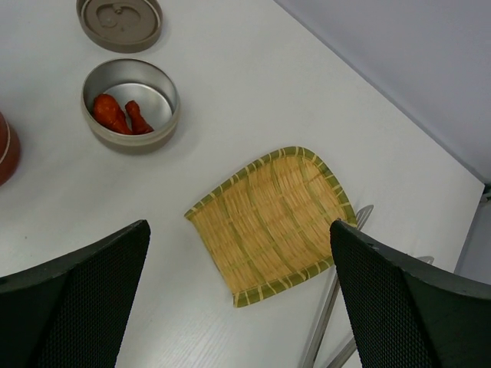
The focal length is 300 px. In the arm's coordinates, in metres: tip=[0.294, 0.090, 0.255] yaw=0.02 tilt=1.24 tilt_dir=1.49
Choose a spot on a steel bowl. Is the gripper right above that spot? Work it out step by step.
Steel bowl: pixel (128, 80)
Going straight down, the gripper lands at: (182, 268)
Offset right in the image ≈ -0.091 m
Offset up in the image ≈ 0.239 m
Image right, in the arm's axes = (cos(yaw), sin(yaw)) = (cos(0.02), sin(0.02)) = (1.000, 0.020)
Image up, in the arm's axes = (-sin(yaw), cos(yaw)) = (-0.020, 1.000)
Move = offset right × image right + offset up × image up = -0.091 × (1.000, 0.020) + 0.239 × (-0.020, 1.000) = (-0.096, 0.237) m
New position = tip + move = (0.294, 0.090) + (-0.096, 0.237) = (0.198, 0.327) m
Distance to move = √((-0.096)² + 0.237²) = 0.256 m
Lined up (within 0.02 m)? 0.256 ≥ 0.02, so no
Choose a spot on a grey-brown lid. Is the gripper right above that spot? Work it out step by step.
Grey-brown lid: pixel (121, 26)
Going straight down, the gripper lands at: (182, 268)
Offset right in the image ≈ -0.114 m
Offset up in the image ≈ 0.338 m
Image right, in the arm's axes = (cos(yaw), sin(yaw)) = (cos(0.02), sin(0.02)) = (1.000, 0.020)
Image up, in the arm's axes = (-sin(yaw), cos(yaw)) = (-0.020, 1.000)
Move = offset right × image right + offset up × image up = -0.114 × (1.000, 0.020) + 0.338 × (-0.020, 1.000) = (-0.121, 0.336) m
New position = tip + move = (0.294, 0.090) + (-0.121, 0.336) = (0.173, 0.426) m
Distance to move = √((-0.121)² + 0.336²) = 0.357 m
Lined up (within 0.02 m)? 0.357 ≥ 0.02, so no
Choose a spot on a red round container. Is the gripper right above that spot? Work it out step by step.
Red round container: pixel (9, 139)
Going straight down, the gripper lands at: (182, 268)
Offset right in the image ≈ -0.200 m
Offset up in the image ≈ 0.129 m
Image right, in the arm's axes = (cos(yaw), sin(yaw)) = (cos(0.02), sin(0.02)) = (1.000, 0.020)
Image up, in the arm's axes = (-sin(yaw), cos(yaw)) = (-0.020, 1.000)
Move = offset right × image right + offset up × image up = -0.200 × (1.000, 0.020) + 0.129 × (-0.020, 1.000) = (-0.203, 0.125) m
New position = tip + move = (0.294, 0.090) + (-0.203, 0.125) = (0.091, 0.215) m
Distance to move = √((-0.203)² + 0.125²) = 0.238 m
Lined up (within 0.02 m)? 0.238 ≥ 0.02, so no
